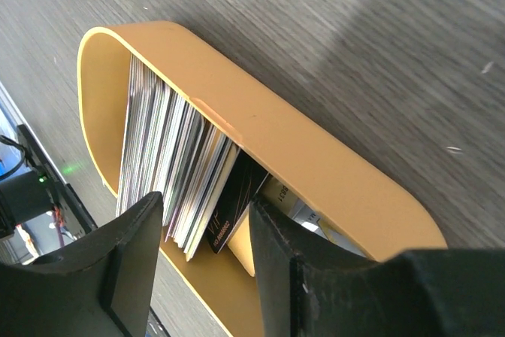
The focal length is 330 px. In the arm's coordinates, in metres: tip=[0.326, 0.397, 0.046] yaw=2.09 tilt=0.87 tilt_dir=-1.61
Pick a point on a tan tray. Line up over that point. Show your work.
Tan tray: at (370, 208)
Spot straight below the gripper: (205, 198)
Error right in the picture ≈ 0.067 m
Error up in the picture ≈ 0.025 m, after correcting for the viewing angle (in raw pixels, the point is below the landing spot)
Picture right, in the arm's axes = (cos(yaw), sin(yaw)) = (cos(2.09), sin(2.09)) = (-0.496, 0.868)
Picture up, in the arm's axes = (-sin(yaw), cos(yaw)) = (-0.868, -0.496)
Move = error right × picture right + error up × picture up = 0.067 × (-0.496, 0.868) + 0.025 × (-0.868, -0.496) = (-0.055, 0.046) m
Goal = tip + move = (0.326, 0.397) + (-0.055, 0.046) = (0.271, 0.443) m
Length of the move = √((-0.055)² + 0.046²) = 0.072 m
Lined up to begin with (within 0.02 m)? 0.072 ≥ 0.02, so no
